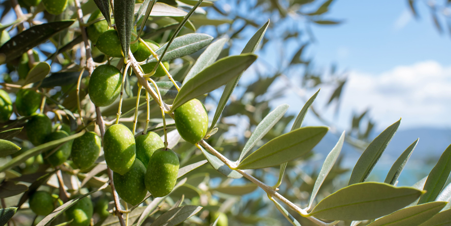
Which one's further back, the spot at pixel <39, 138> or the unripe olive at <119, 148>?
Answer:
My answer is the spot at pixel <39, 138>.
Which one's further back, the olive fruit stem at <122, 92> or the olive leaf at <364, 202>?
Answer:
My answer is the olive fruit stem.
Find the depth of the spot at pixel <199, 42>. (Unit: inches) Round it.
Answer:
It's 7 inches away.
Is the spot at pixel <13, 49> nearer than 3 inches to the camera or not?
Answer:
No
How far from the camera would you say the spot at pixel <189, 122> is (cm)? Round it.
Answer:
It's about 14 centimeters away.
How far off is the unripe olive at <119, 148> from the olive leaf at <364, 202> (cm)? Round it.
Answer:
About 11 centimeters apart.
